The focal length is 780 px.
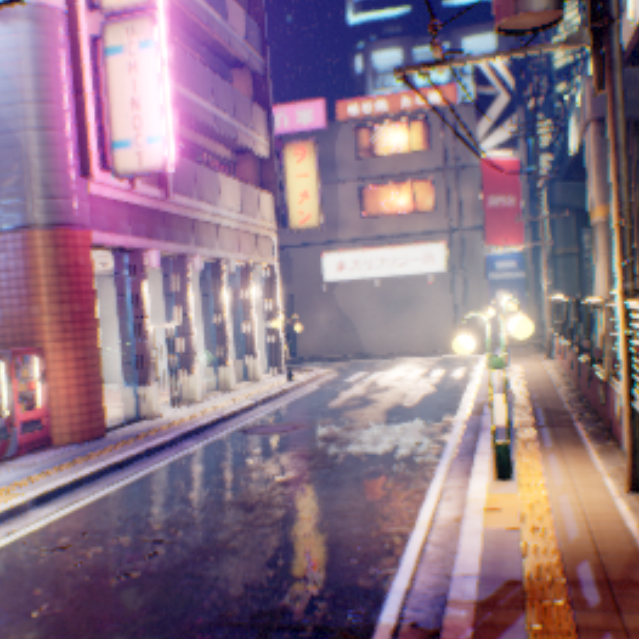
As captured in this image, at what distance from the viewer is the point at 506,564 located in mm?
7152

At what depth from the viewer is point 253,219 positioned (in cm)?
2747

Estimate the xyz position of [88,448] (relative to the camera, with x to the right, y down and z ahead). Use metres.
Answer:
(-4.67, 2.60, 15.18)

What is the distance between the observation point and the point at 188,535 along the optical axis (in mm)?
9372

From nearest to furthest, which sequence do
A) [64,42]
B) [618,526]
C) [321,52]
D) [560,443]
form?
[618,526]
[560,443]
[64,42]
[321,52]

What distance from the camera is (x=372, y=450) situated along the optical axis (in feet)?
46.7

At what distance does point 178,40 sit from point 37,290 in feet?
42.5

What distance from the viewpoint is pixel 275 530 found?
30.8 feet

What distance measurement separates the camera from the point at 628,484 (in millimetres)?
9305

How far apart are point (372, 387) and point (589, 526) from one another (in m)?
16.9

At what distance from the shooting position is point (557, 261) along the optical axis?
5170 centimetres

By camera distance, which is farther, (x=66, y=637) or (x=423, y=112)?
(x=423, y=112)

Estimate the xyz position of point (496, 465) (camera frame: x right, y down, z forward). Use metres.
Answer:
(2.30, 1.95, 10.42)

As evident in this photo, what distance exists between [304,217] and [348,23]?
143 feet

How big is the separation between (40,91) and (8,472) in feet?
25.5

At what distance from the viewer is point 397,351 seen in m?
39.5

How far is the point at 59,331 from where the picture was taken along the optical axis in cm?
1572

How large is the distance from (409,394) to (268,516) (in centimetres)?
1277

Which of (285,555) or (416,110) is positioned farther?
(416,110)

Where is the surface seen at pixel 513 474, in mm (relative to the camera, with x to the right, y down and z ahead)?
(2597, 2135, 10725)

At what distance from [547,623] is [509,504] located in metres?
3.42

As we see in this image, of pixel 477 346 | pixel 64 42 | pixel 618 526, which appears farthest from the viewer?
pixel 477 346

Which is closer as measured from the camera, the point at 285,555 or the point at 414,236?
the point at 285,555
